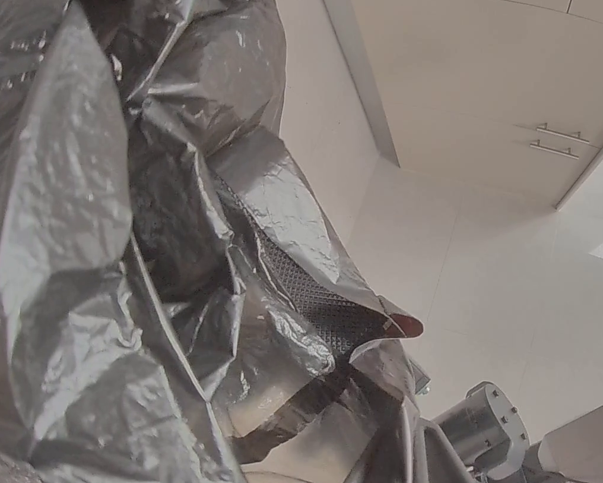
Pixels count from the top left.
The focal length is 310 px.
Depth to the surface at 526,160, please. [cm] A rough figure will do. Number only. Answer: 78
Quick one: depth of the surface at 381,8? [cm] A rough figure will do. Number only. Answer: 57
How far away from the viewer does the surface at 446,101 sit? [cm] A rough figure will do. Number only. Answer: 74
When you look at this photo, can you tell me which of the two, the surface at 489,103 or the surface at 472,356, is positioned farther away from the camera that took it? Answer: surface at 472,356
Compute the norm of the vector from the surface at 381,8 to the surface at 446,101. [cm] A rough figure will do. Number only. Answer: 31
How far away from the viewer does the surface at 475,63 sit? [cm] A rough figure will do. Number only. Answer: 58
